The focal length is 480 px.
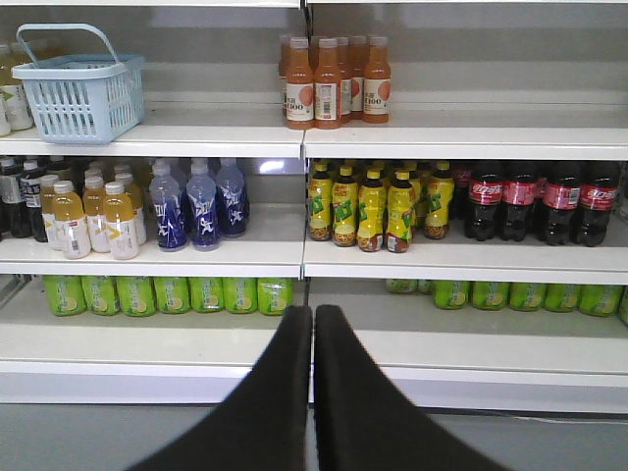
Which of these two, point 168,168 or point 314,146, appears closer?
point 314,146

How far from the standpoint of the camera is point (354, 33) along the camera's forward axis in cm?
127.0

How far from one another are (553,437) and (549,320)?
0.308 meters

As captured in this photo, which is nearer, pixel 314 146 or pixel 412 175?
pixel 314 146

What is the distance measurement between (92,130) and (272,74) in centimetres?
50.8

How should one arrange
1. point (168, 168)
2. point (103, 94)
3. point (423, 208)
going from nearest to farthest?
point (103, 94) < point (168, 168) < point (423, 208)

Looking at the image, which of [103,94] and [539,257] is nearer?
[103,94]

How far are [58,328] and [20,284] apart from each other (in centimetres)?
30.6

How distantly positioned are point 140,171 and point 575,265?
3.574 ft

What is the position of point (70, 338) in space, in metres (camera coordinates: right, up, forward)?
(-0.643, -0.313, 1.304)

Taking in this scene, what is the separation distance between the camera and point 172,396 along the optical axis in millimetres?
1281

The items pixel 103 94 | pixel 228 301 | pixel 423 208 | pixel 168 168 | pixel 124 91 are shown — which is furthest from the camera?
pixel 228 301

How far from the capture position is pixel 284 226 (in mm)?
1350

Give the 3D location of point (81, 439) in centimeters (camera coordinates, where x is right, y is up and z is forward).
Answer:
(-55.4, -52.8, 118.1)

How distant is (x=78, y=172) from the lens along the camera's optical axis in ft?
4.051

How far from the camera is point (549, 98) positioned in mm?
1295

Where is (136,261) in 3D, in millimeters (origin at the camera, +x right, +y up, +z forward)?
(-419, -98, 1170)

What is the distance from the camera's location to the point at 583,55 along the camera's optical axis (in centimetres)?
124.9

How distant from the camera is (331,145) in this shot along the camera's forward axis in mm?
1027

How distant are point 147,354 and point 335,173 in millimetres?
664

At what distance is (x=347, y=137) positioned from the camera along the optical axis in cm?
106.0

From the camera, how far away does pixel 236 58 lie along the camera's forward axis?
129.8 cm

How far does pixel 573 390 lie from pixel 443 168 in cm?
63.5
